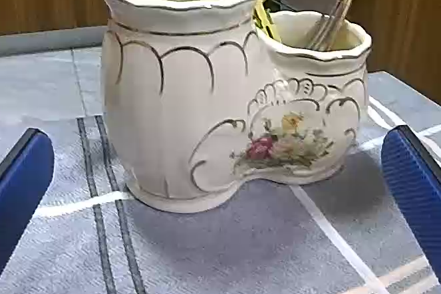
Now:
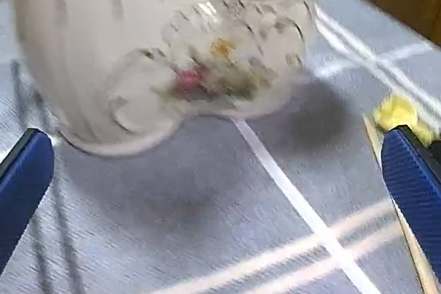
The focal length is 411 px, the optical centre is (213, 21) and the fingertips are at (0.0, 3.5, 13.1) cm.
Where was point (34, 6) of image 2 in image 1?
[130, 72]
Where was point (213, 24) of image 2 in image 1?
[286, 99]
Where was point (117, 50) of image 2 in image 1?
[207, 119]
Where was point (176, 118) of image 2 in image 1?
[241, 181]
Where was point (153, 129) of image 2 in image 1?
[223, 190]
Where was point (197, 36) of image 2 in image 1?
[272, 109]
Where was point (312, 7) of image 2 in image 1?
[366, 86]
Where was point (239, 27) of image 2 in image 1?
[308, 103]
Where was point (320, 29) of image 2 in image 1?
[367, 106]
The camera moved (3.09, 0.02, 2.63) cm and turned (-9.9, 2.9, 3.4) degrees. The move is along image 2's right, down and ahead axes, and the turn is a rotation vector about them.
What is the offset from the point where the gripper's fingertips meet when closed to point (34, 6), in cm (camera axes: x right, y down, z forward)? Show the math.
In image 1: (130, 72)
Lens distortion: too large to triangulate
Estimated depth ≈ 17.2 cm
Right of the camera ≈ -8.0 cm
Down from the camera ≈ -0.7 cm
Offset = (right, down, depth) − fingertips = (-8.0, -0.7, 17.2) − (0.0, 3.5, 13.1) = (-8.0, -4.2, 4.1) cm
Between the fingers? no
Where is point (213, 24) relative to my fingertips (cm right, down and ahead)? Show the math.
In image 1: (286, 99)
Lens distortion: small
With the camera's turn undone = (286, 99) rotated by (9.9, -2.9, -3.4) degrees = (266, 23)
Shift in x = 266 − 213 = 53 px
Pixels from centre = 266 − 213 = 53 px
Depth = (focal length × move right − pixels from centre × move ahead) / shift = (411 × 3.09 − 53 × 2.63) / 53 = (1269.99 − 139.39) / 53 = 1130.6 / 53 = 21.3 cm
Right of the camera = (x − centre x) × depth / focal length = (213 − 213) × 21.3 / 411 = 0.0 cm
Down from the camera = (y − centre y) × depth / focal length = (24 − 21) × 21.3 / 411 = 0.2 cm
Offset = (right, down, depth) − fingertips = (0.0, 0.2, 21.3) − (0.0, 3.5, 13.1) = (0.0, -3.3, 8.2) cm
Between the fingers? no
